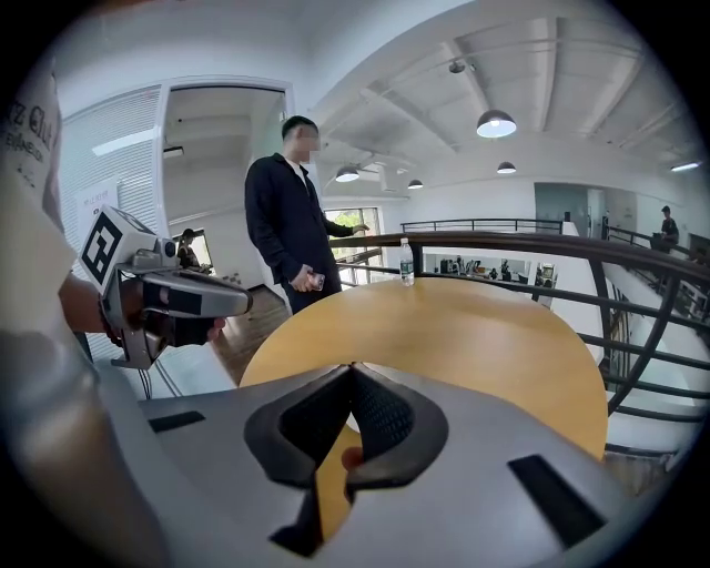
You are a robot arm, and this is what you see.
Q: How much distance separates the camera from the spot at (229, 170)?
A) 2.64 m
B) 3.89 m
A: A
Q: how far away is the spot at (326, 127) from the spot at (423, 192)
A) 1.55 m
B) 4.63 m
C) 2.68 m
A: B
Q: How far is it from the spot at (256, 284) over to the spot at (229, 186)?
A) 1.07 m
B) 2.28 m
A: B
Q: Estimate the distance between the camera and the spot at (256, 284).
A) 3.70 m
B) 2.04 m
A: A
Q: How much depth separates the spot at (315, 327) from the spot at (254, 208)?
A) 0.16 m
B) 0.34 m
A: A
